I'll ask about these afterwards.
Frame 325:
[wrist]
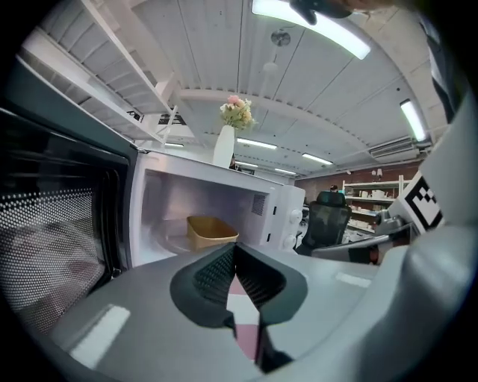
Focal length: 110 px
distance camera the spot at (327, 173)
3.90 m

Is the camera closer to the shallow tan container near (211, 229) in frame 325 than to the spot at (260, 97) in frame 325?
yep

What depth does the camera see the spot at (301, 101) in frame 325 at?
1.68 m

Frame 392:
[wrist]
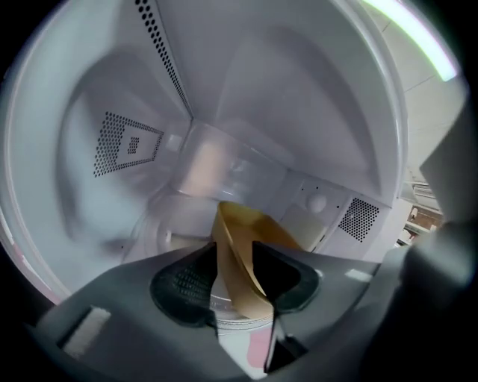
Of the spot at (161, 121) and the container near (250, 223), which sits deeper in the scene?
the container near (250, 223)

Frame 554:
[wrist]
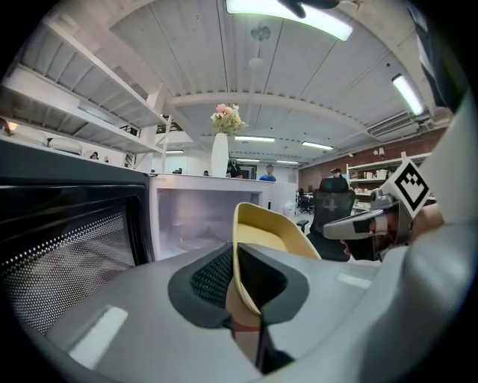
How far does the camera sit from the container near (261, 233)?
0.18 m

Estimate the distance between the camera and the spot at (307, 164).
4.22 m

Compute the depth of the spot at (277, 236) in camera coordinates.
0.19 m

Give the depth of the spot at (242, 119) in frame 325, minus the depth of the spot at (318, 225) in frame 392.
0.25 m

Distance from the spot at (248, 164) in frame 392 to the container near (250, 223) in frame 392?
0.15 m

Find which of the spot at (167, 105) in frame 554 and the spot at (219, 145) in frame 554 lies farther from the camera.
the spot at (167, 105) in frame 554

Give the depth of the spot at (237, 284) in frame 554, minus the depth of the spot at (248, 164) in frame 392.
-0.20 m

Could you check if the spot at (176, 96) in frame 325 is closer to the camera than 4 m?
yep

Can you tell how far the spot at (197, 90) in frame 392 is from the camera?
0.11 m

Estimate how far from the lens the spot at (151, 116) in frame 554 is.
1.05 m

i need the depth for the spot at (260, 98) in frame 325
1.84 m

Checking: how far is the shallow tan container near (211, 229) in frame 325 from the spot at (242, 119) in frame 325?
0.45 m

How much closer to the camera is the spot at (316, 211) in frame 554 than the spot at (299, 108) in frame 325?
0.67 m

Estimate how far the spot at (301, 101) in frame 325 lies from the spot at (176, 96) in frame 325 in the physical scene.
2.49 m

